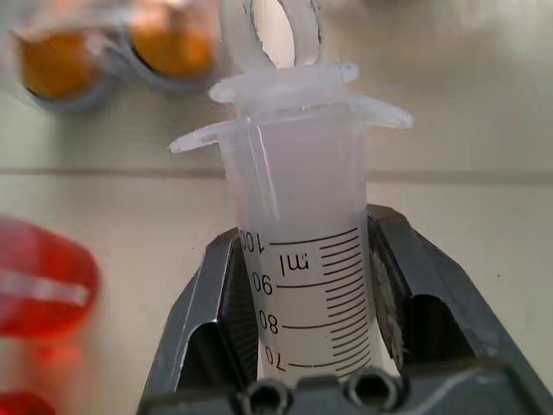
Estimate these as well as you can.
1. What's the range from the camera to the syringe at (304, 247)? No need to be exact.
73 mm
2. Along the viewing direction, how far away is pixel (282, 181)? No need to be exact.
72 mm
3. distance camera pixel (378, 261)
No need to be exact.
75 mm
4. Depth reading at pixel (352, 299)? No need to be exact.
78 mm
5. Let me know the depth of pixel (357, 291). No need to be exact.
79 mm
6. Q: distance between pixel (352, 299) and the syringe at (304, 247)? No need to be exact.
18 mm
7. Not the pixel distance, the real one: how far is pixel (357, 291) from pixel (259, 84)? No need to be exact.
51 mm
